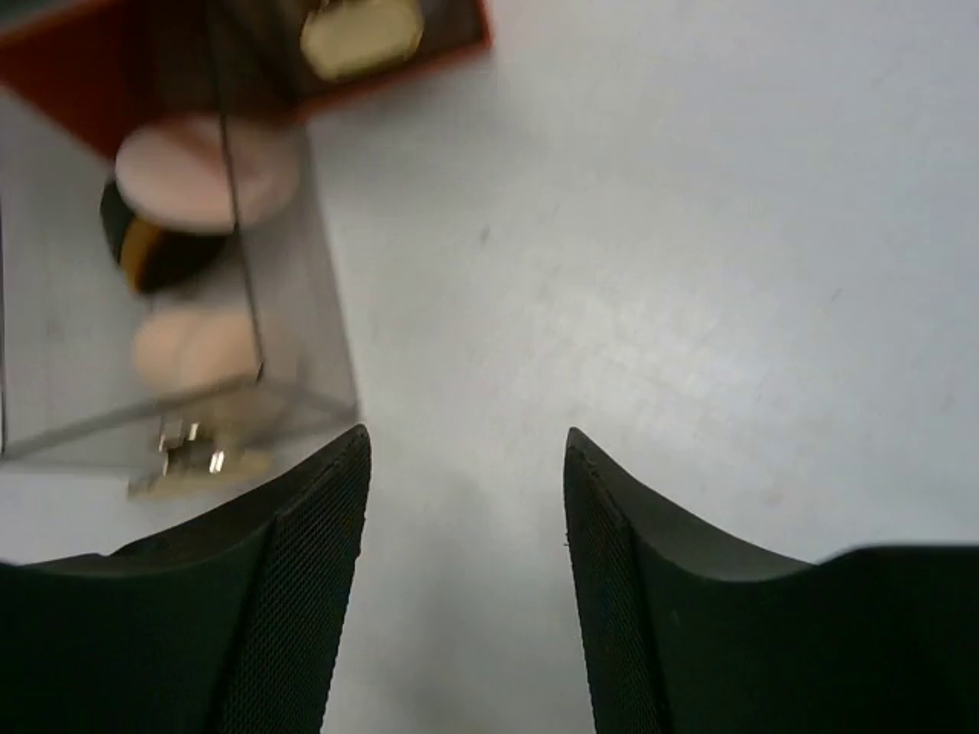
Prompt: In order to align with the beige sponge at [191, 346], should the arm translate left or right?
A) right
B) left
Response: B)

Prompt: From fingertips to the black compact at [150, 254], what's the distance?
A) 3.4 inches
B) 5.5 inches
C) 2.2 inches
D) 1.3 inches
Response: B)

Prompt: Could you tell me how far to the left or right the peach round puff at [191, 164] is from the fingers?
A) right by 3.8 inches
B) left by 3.8 inches
Response: B)

